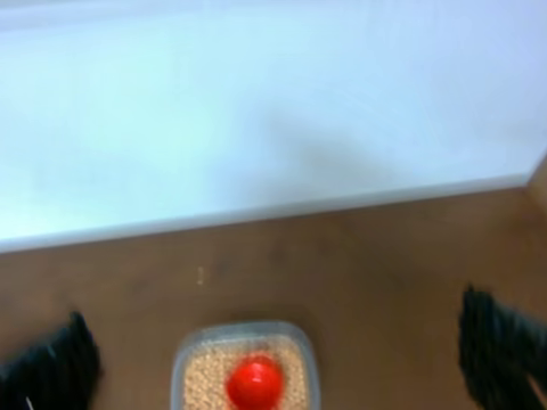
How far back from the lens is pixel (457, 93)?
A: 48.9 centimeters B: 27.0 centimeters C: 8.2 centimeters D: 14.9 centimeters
A
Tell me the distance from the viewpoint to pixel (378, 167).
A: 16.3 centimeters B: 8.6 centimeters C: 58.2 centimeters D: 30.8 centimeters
C
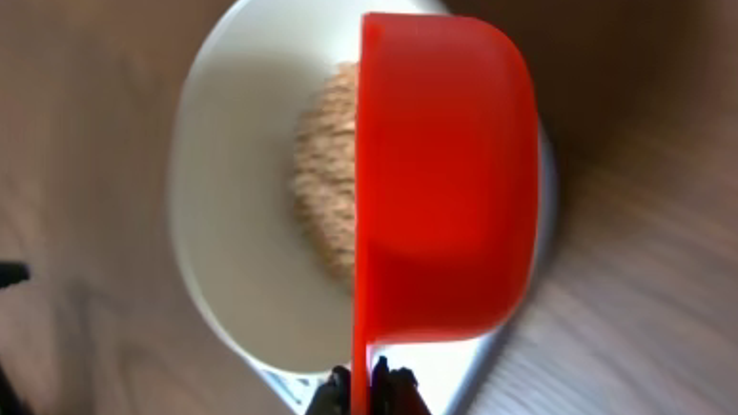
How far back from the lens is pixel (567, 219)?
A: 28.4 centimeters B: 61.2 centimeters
A
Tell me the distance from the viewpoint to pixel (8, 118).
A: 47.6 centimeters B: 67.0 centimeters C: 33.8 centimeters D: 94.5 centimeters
B
